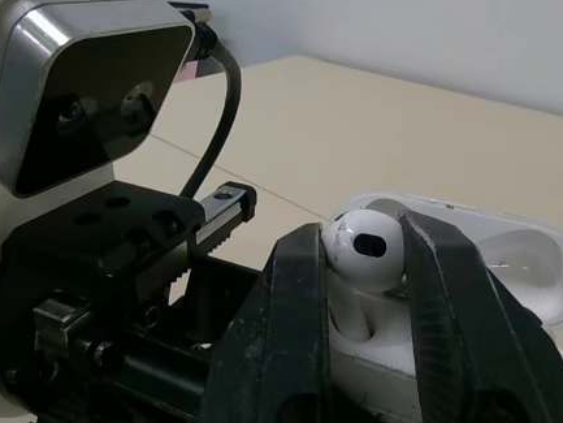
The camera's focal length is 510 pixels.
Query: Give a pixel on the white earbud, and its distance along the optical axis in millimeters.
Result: (366, 244), 93 mm
